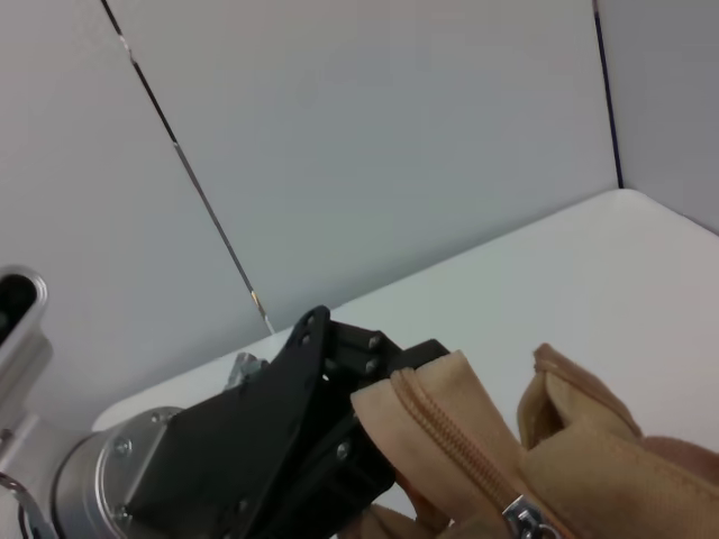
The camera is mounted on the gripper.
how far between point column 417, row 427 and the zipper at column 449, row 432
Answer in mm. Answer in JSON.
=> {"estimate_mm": 8}
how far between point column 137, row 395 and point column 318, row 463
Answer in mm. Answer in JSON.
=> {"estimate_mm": 541}
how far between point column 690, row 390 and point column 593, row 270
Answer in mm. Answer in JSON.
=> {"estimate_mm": 167}
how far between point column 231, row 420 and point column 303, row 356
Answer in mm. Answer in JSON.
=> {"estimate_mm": 36}
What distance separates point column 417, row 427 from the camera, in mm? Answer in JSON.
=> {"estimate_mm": 175}
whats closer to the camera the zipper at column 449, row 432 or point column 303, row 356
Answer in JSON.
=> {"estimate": "zipper at column 449, row 432"}
